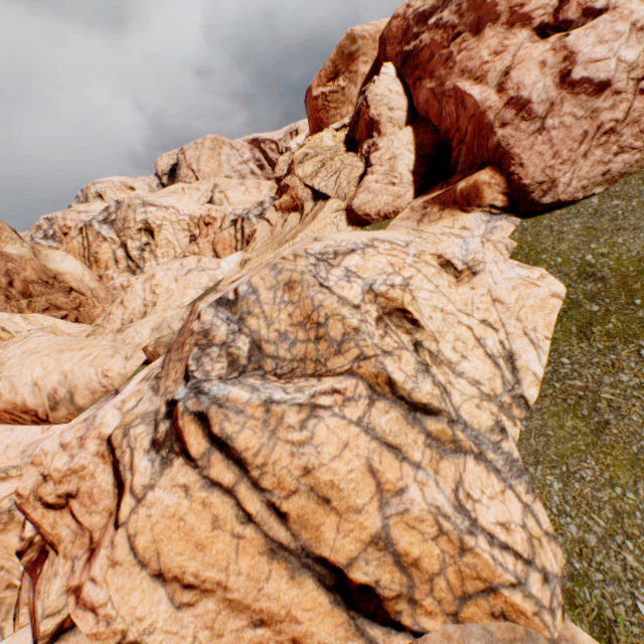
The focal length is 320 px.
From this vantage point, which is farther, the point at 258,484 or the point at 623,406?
the point at 623,406

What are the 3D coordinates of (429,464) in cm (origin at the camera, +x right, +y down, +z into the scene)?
(103, 137, 310)

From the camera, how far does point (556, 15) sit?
5.43m

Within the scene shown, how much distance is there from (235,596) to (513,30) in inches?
371

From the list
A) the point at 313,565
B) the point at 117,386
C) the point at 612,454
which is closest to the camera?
the point at 313,565

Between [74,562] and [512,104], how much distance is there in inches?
352

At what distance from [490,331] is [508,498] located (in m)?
1.93

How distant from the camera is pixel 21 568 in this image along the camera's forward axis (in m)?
5.86

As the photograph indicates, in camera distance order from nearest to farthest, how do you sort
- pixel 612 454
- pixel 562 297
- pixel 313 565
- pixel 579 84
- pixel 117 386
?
pixel 313 565 < pixel 612 454 < pixel 562 297 < pixel 579 84 < pixel 117 386

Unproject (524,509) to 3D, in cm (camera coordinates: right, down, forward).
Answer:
(199, 184, 315)

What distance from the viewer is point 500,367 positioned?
4035 mm

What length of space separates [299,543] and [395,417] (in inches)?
58.2

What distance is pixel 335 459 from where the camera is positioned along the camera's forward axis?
3.01 metres

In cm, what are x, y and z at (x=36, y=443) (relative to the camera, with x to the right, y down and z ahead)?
(-721, 306, 813)

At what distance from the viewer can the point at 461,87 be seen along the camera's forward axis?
621cm

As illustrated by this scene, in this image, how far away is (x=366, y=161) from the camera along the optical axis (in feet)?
28.8

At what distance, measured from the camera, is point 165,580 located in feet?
10.3

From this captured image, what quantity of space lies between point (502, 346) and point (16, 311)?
2333 centimetres

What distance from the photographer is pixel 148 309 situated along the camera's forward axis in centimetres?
1118

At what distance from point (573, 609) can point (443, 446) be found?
1.67 m

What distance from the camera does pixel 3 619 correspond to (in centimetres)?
495

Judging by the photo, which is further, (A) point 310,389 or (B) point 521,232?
(B) point 521,232

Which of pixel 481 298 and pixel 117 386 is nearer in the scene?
pixel 481 298
